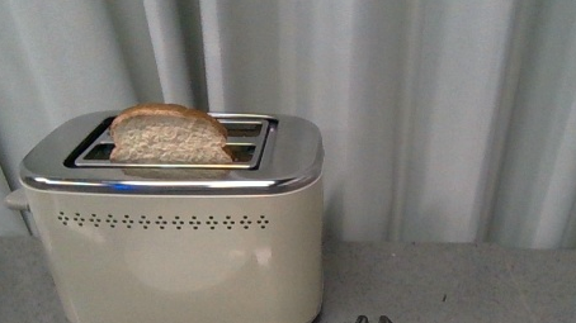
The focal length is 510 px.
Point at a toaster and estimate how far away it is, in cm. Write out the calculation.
Pixel: (169, 255)
Edge pixels: (35, 227), (321, 232)
Size in the image = √((321 - 35)² + (232 - 227)²) = 286 px
Physical size ≈ 23.8 cm
Depth = focal length × physical size / size in the image = 510 × 23.8 / 286 = 42.4 cm
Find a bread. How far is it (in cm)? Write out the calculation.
Pixel: (152, 133)
Edge pixels: (110, 132), (226, 135)
Size in the image = √((226 - 110)² + (135 - 132)²) = 116 px
Physical size ≈ 9.3 cm
Depth = focal length × physical size / size in the image = 510 × 9.3 / 116 = 40.9 cm
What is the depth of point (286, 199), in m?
0.394
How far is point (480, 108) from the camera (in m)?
0.548
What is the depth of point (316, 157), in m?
0.424
